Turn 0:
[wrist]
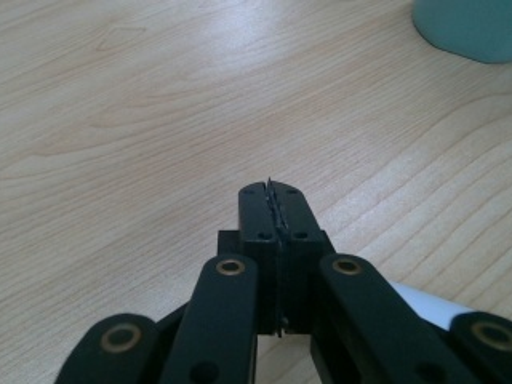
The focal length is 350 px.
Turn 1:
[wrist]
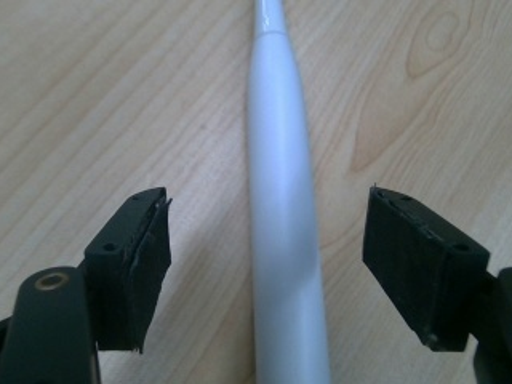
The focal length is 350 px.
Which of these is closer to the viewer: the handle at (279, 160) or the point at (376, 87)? handle at (279, 160)
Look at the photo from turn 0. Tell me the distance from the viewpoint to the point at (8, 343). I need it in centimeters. 12.1
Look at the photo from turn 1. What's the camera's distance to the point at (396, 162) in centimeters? 15.8
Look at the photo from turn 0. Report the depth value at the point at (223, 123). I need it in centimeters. 17.2
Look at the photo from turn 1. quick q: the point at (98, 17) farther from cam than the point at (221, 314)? yes
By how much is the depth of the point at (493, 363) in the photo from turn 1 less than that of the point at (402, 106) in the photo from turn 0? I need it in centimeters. 11.5
